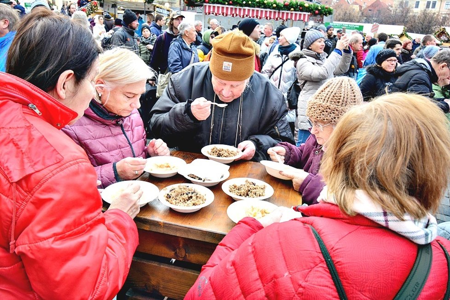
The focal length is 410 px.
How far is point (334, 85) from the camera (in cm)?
153.7
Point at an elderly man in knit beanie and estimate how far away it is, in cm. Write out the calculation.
Position in the image: (223, 88)
Opposite edges: (154, 106), (285, 103)
Span in pixels = √((285 - 154)² + (106 - 103)²) = 131 px
Actual span ≈ 62.3 cm
Depth = focal length · actual span / span in pixels = 410 · 62.3 / 131 = 195.0 cm
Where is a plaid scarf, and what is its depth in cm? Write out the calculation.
Position in the image: (389, 219)
Opposite edges: (321, 192), (436, 235)
Span in pixels = √((436 - 321)² + (235 - 192)²) = 123 px
Actual span ≈ 28.5 cm
Depth = focal length · actual span / span in pixels = 410 · 28.5 / 123 = 95.0 cm
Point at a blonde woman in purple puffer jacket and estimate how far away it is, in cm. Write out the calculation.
Position in the image: (116, 119)
Opposite edges: (112, 183), (119, 48)
Span in pixels = √((119 - 112)² + (183 - 48)²) = 135 px
Actual span ≈ 52.7 cm
Depth = focal length · actual span / span in pixels = 410 · 52.7 / 135 = 160.1 cm
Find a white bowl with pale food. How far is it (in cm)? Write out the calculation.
Position in the image: (123, 185)
Opposite edges: (101, 192), (158, 191)
Span in pixels = √((158 - 101)² + (192 - 191)²) = 57 px
Actual span ≈ 20.3 cm
Depth = focal length · actual span / span in pixels = 410 · 20.3 / 57 = 146.0 cm
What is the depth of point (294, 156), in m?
1.88
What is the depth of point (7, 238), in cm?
98.1
